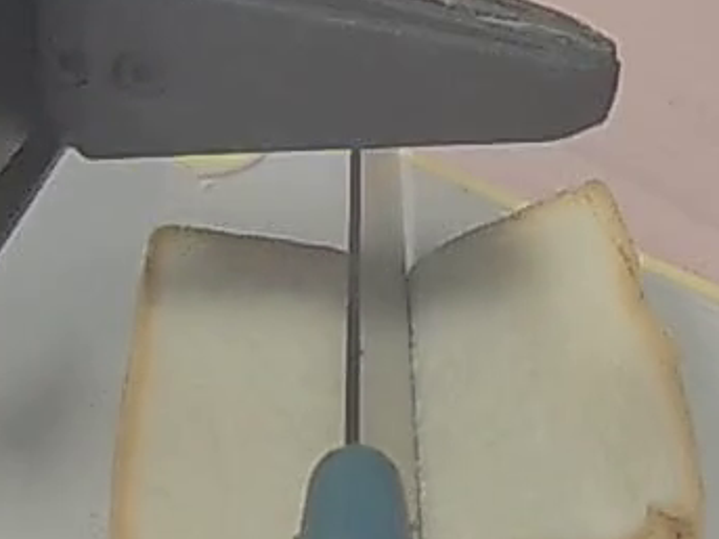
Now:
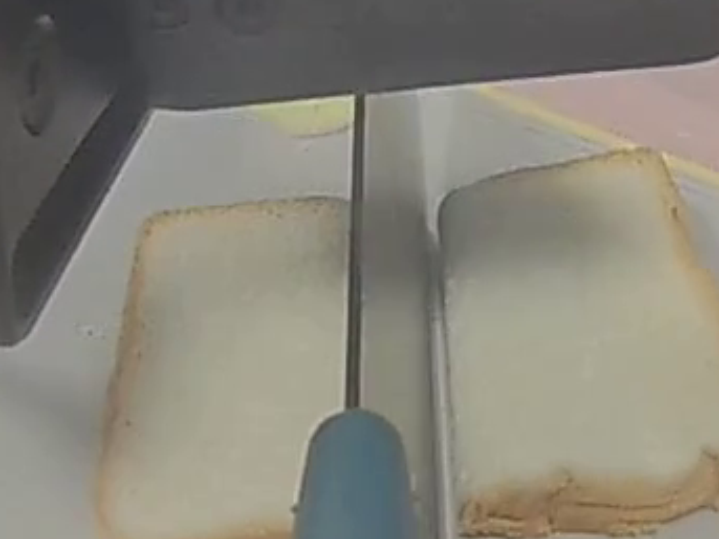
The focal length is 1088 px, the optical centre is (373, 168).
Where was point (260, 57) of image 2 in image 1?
[155, 117]
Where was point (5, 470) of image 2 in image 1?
out of view
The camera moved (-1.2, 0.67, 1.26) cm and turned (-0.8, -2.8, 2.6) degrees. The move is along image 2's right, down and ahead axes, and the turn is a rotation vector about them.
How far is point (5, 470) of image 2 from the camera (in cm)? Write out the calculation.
Same point in image 1: out of view, so can't triangulate
Estimated depth ~ 17.5 cm
